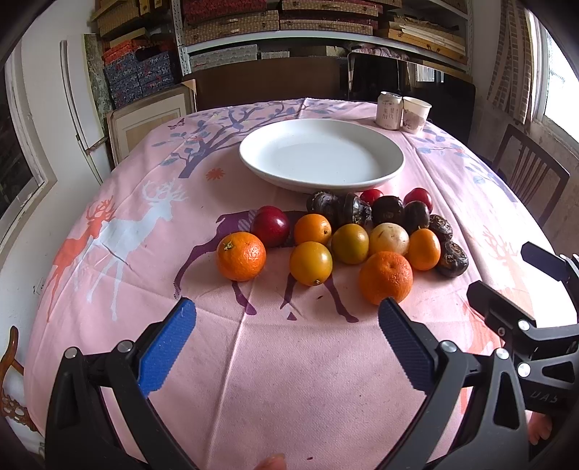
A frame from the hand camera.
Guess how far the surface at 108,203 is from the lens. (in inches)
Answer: Maybe 11.6 in.
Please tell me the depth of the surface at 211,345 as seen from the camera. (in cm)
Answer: Roughly 15.8 cm.
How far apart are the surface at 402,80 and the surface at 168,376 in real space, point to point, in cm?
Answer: It's about 300.7 cm.
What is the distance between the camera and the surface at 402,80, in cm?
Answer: The surface at 402,80 sits about 186.0 cm away.
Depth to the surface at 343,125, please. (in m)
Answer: The camera is 0.391 m from the surface at 343,125.
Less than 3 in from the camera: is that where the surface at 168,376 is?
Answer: Nope
